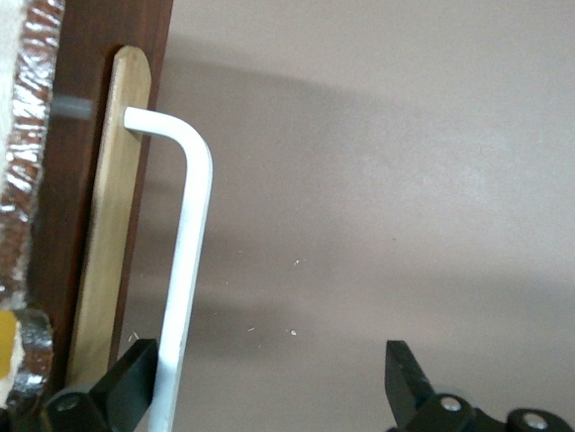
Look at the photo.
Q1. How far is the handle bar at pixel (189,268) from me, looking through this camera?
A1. 12.9 cm.

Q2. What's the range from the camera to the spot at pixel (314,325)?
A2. 29.0 cm.

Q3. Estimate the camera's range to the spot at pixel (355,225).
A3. 28.9 cm.

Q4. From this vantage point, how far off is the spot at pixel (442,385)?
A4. 29.0 cm.

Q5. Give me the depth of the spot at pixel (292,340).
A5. 29.0 cm.

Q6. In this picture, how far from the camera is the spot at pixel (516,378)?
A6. 29.2 cm.

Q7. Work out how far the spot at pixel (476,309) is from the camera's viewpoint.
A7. 29.1 cm.

